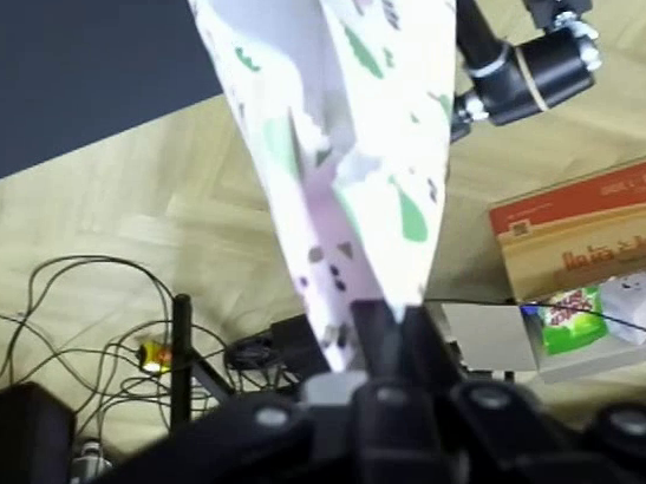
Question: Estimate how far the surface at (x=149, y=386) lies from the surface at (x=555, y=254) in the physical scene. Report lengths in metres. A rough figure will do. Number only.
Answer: 1.3

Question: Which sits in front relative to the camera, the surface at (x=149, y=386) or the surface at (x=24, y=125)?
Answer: surface at (x=24, y=125)

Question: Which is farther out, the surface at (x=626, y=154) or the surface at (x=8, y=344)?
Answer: surface at (x=8, y=344)

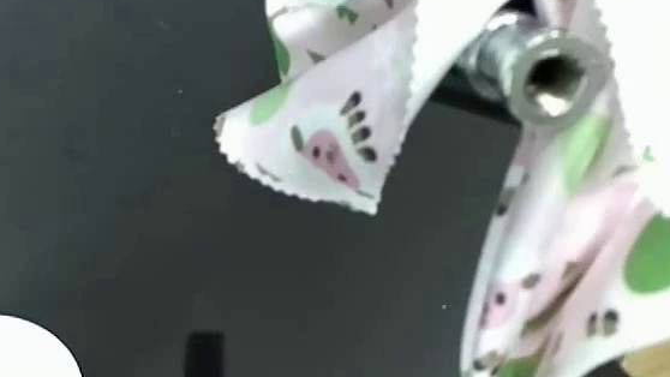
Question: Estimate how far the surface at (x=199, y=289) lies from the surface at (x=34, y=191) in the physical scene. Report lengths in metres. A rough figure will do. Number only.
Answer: 0.1

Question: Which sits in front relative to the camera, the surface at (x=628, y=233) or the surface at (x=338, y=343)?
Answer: surface at (x=628, y=233)

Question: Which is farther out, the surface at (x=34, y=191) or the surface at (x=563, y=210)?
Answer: surface at (x=34, y=191)

